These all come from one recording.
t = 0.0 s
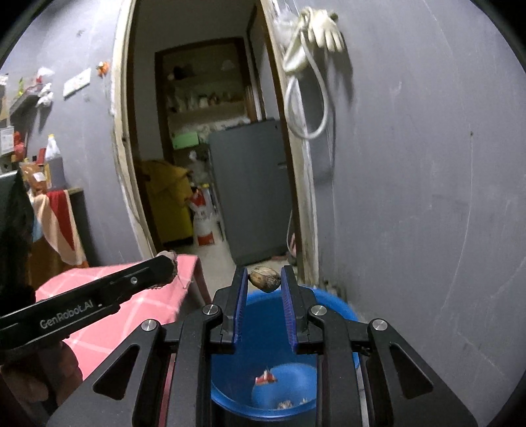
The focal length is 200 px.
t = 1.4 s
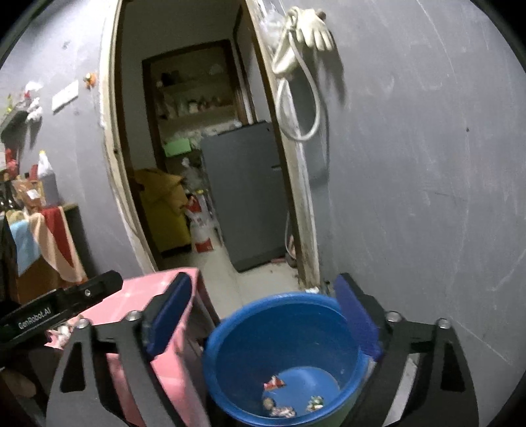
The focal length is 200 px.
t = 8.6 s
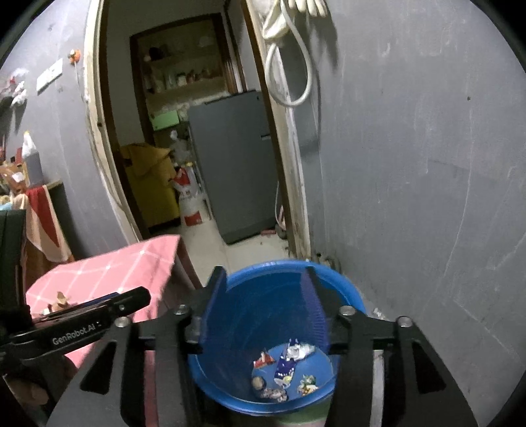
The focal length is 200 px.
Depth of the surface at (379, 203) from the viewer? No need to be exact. Roughly 53 centimetres
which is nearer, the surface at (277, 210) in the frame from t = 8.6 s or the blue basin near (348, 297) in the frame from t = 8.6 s The blue basin near (348, 297) in the frame from t = 8.6 s
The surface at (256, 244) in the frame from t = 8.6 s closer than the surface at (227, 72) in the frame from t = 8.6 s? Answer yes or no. Yes
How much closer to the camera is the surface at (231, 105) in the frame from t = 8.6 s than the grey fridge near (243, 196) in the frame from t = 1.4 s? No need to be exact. 18 centimetres
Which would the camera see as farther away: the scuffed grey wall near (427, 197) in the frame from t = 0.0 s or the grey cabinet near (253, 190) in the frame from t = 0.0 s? The grey cabinet
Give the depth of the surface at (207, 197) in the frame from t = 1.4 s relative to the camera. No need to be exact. Roughly 170 centimetres
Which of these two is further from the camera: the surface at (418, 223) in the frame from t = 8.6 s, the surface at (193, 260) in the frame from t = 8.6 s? The surface at (193, 260) in the frame from t = 8.6 s
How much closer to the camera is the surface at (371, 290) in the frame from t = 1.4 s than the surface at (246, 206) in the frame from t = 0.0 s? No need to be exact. 50 centimetres
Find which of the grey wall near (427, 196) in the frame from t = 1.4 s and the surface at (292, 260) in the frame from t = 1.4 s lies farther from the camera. The surface at (292, 260) in the frame from t = 1.4 s
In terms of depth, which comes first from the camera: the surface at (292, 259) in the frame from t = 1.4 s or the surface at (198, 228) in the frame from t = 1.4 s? The surface at (292, 259) in the frame from t = 1.4 s
